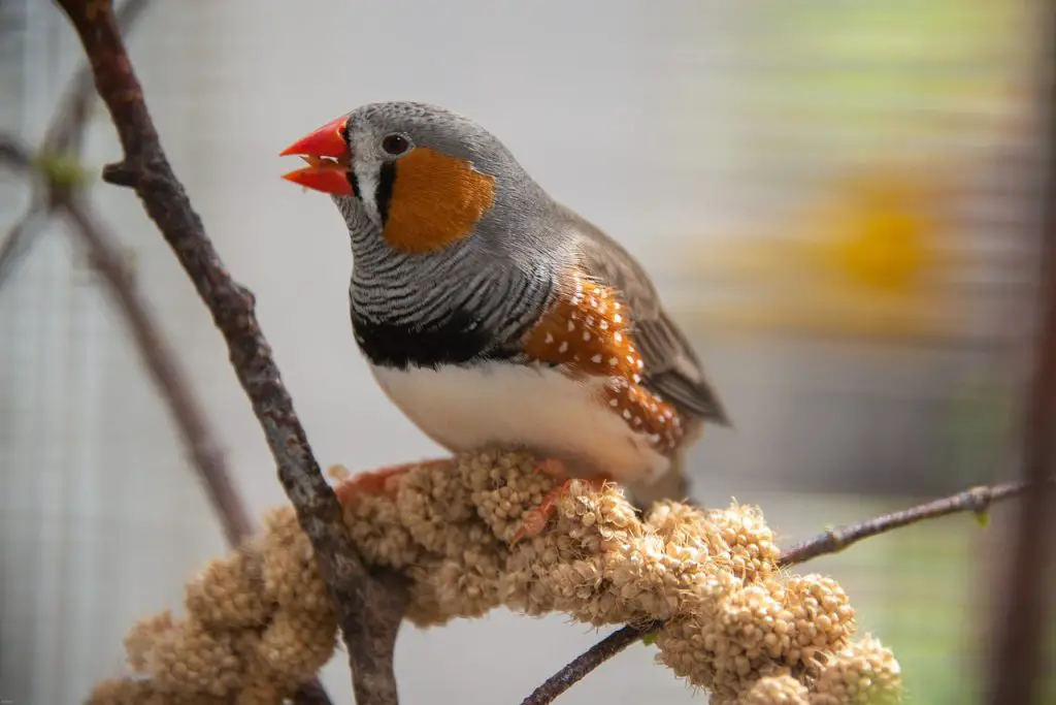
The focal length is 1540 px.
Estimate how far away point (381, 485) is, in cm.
25.2
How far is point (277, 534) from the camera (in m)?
0.246
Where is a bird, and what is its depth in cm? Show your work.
Pixel: (504, 307)
Edges: (324, 126), (683, 497)
Apparent span = √((683 − 324)² + (497 − 126)²) = 516 px
Physical span ≈ 8.3 cm
Depth = focal length × physical span / apparent span = 1540 × 8.3 / 516 = 24.8 cm
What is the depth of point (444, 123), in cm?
24.7
